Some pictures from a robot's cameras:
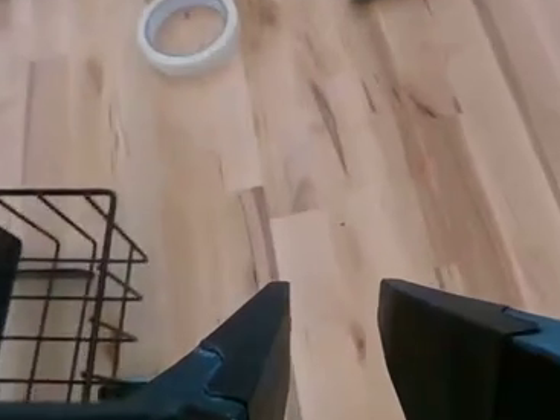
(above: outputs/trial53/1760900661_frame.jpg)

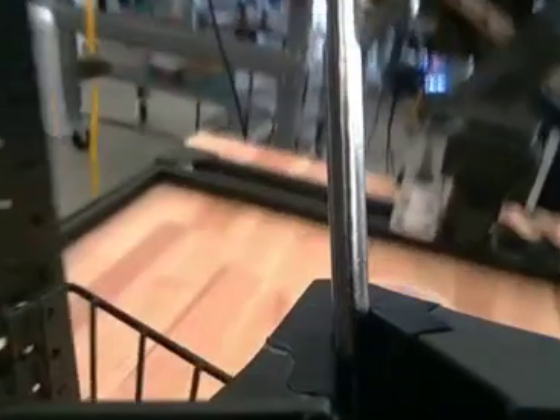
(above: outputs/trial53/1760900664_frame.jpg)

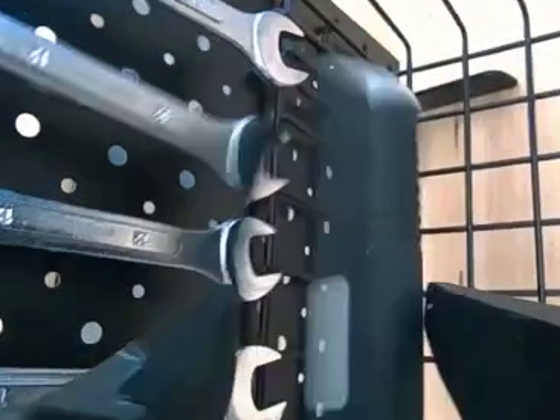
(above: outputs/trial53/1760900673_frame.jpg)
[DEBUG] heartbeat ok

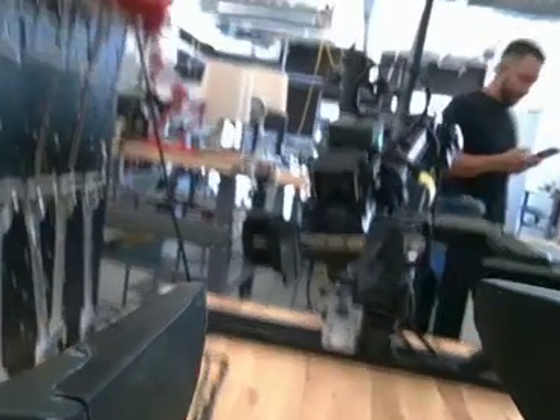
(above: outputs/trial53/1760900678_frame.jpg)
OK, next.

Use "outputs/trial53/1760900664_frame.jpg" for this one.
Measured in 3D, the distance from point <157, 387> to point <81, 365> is 5.9cm.
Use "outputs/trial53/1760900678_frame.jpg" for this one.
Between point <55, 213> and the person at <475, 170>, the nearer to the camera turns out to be point <55, 213>.
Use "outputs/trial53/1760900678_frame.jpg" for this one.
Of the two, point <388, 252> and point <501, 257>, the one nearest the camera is point <388, 252>.
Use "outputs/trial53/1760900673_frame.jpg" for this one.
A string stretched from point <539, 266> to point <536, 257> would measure 0.4cm.
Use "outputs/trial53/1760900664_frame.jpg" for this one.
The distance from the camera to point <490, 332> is 6.7cm.
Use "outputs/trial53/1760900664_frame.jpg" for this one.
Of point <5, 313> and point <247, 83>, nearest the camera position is point <5, 313>.
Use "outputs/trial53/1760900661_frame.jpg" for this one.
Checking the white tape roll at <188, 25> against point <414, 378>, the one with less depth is point <414, 378>.
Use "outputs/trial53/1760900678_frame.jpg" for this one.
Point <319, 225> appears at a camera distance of 49.2cm.
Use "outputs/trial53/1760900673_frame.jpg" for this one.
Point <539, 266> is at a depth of 21.2cm.
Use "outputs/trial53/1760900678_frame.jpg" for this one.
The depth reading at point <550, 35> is 436.7cm.
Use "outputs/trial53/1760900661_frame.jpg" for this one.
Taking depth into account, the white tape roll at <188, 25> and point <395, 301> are 47.1cm apart.
